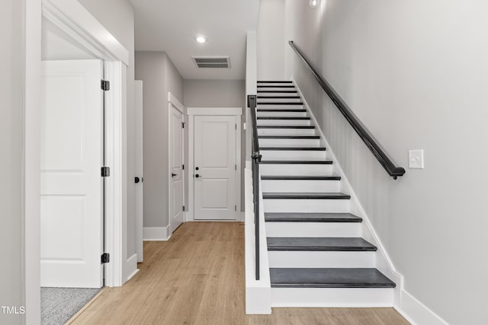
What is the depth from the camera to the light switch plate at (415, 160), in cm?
184.5
